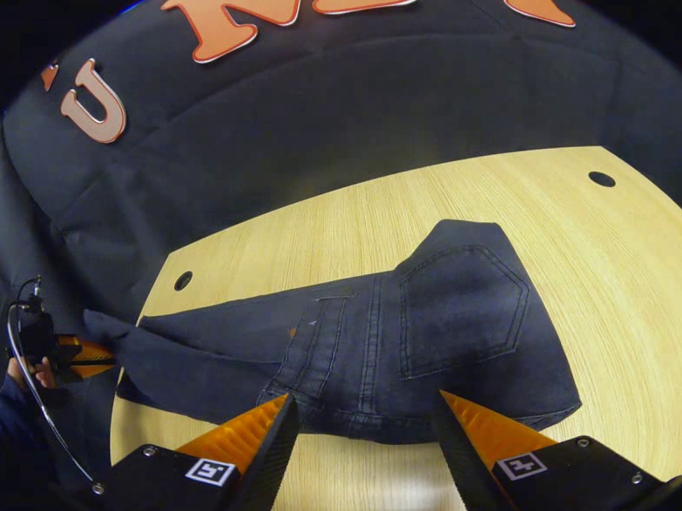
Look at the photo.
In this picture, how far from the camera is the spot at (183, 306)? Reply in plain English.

0.494 metres or so.

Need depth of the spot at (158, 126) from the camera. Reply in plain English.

The spot at (158, 126) sits about 0.430 metres away.

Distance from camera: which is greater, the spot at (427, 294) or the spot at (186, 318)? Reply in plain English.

the spot at (186, 318)

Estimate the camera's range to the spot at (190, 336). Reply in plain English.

Somewhere near 0.395 metres.

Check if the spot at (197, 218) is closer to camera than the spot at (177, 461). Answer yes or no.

No.

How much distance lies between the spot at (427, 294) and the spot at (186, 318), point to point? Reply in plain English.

It comes to 0.425 metres.

